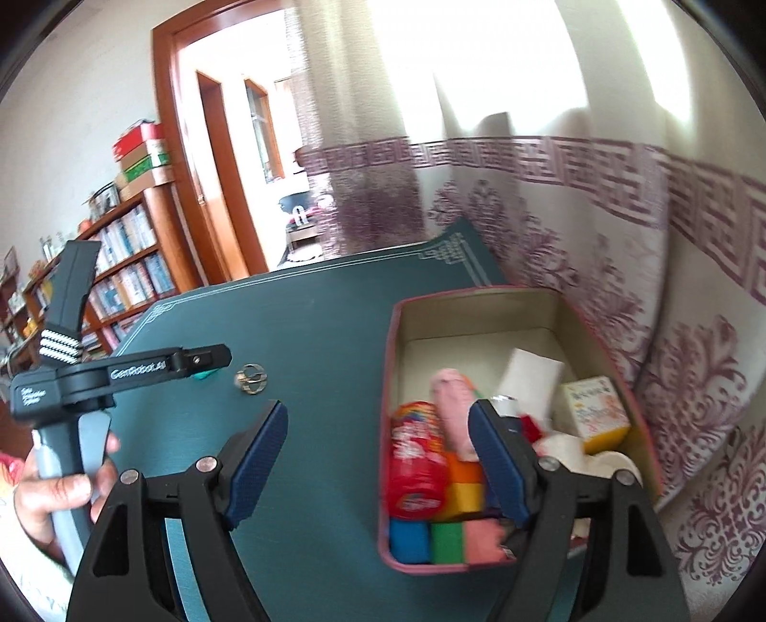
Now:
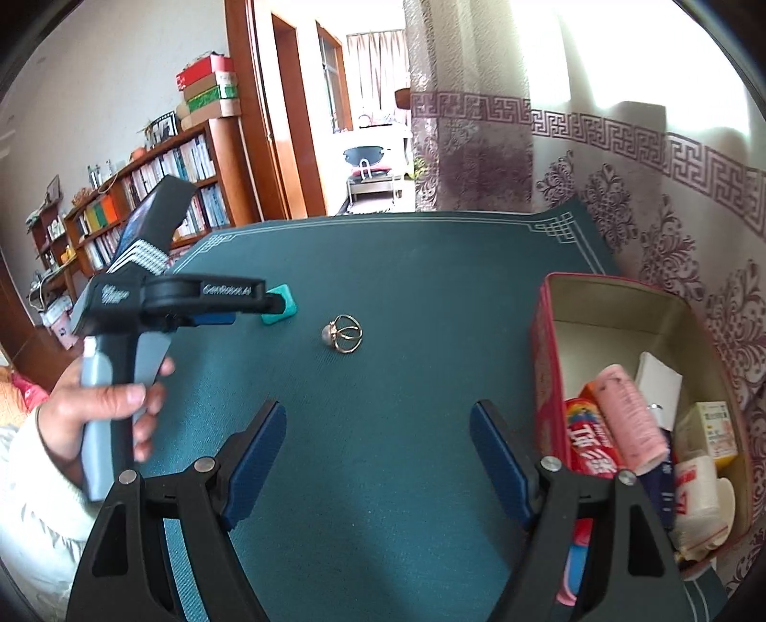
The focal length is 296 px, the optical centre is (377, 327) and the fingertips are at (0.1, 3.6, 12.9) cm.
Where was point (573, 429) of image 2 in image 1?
[398, 427]
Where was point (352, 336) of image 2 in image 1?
[258, 380]
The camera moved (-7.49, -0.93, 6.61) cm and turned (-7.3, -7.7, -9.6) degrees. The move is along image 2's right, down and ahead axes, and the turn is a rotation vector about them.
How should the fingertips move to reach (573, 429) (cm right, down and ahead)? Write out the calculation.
In image 1: (398, 427)
Lens distortion: too large to triangulate
Estimated depth ≈ 12.8 cm
Right of the camera ≈ 10.6 cm
Down from the camera ≈ 5.5 cm
From the fingertips = (right, down, depth) - fingertips = (10.6, 5.5, 12.8) - (0.1, 3.6, 12.9) = (10.5, 1.9, -0.1) cm
Would the fingertips close on that exact spot? no
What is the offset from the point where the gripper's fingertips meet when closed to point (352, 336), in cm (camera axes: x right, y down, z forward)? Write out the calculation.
In image 1: (258, 380)
Lens distortion: too large to triangulate
Estimated depth ≈ 27.6 cm
Right of the camera = (x - centre x) * depth / focal length = (352 - 377) * 27.6 / 296 = -2.3 cm
Down from the camera = (y - centre y) * depth / focal length = (336 - 327) * 27.6 / 296 = 0.8 cm
From the fingertips = (right, down, depth) - fingertips = (-2.3, 0.8, 27.6) - (0.1, 3.6, 12.9) = (-2.4, -2.8, 14.7) cm
Would the fingertips close on that exact spot? no
